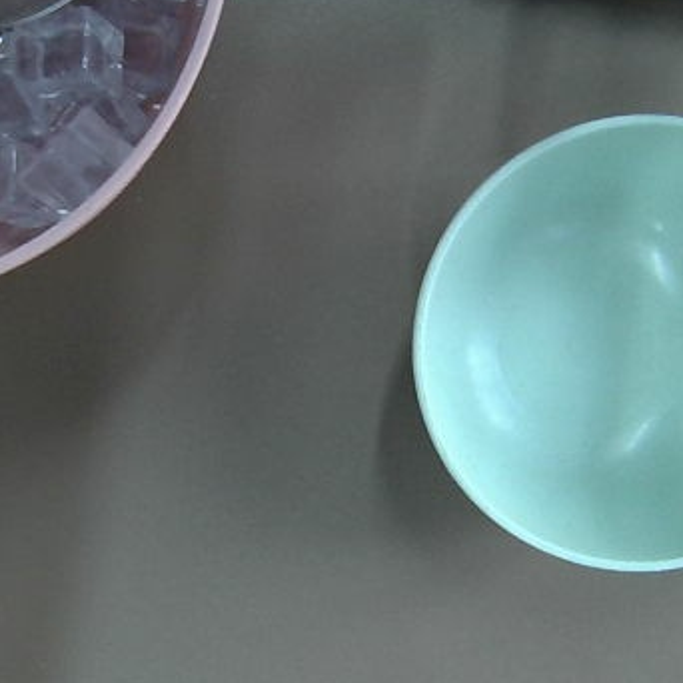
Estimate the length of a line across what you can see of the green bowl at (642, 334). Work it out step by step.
True span: about 13.5 cm
Edges: (641, 116), (641, 570)
Span in the image = 570 - 116 = 454 px
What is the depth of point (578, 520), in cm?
29.7
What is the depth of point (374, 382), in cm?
33.1
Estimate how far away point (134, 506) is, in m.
0.33
